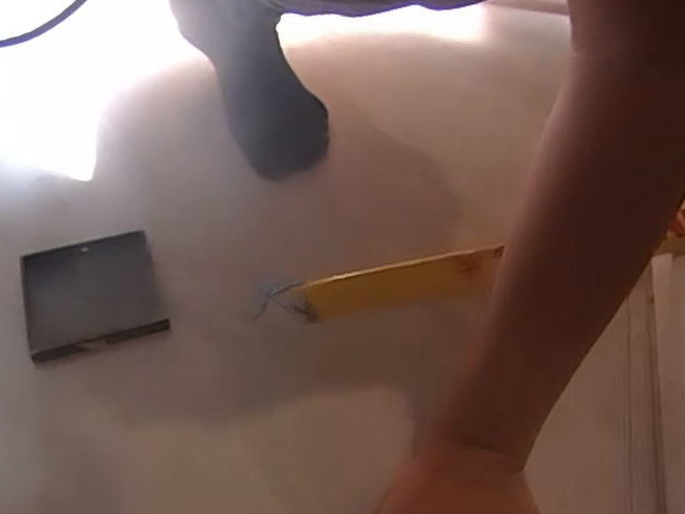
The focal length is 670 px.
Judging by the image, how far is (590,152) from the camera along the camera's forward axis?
12.31 inches

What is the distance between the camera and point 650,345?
1.482 feet

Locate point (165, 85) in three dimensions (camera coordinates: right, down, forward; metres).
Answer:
(-0.164, -0.159, 0.618)

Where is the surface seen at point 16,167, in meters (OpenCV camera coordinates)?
(-0.262, -0.072, 0.534)

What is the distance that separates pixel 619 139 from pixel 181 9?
43.1 cm

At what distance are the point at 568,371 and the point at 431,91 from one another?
40.1 cm

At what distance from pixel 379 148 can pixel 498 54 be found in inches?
7.23

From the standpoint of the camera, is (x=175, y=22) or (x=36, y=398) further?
(x=175, y=22)

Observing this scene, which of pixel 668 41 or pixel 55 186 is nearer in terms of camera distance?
pixel 668 41

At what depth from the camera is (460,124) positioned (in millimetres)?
667

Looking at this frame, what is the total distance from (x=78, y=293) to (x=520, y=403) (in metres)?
0.29

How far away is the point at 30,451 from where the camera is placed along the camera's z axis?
0.38m

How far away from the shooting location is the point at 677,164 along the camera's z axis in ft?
0.99

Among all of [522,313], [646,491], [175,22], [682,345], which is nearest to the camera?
[522,313]

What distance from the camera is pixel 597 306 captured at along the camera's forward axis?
0.33 m

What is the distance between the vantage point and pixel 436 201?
55.3cm

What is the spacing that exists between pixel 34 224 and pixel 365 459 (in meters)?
0.30

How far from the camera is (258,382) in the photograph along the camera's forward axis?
1.343 feet

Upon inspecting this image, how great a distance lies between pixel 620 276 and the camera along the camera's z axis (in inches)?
12.78

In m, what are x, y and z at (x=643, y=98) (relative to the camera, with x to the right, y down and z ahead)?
(0.131, -0.069, 0.296)

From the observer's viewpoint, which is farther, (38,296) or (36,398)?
(38,296)

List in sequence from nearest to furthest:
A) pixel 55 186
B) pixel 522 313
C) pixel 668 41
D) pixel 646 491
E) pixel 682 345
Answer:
pixel 668 41 < pixel 522 313 < pixel 646 491 < pixel 682 345 < pixel 55 186

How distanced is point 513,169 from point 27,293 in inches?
16.84
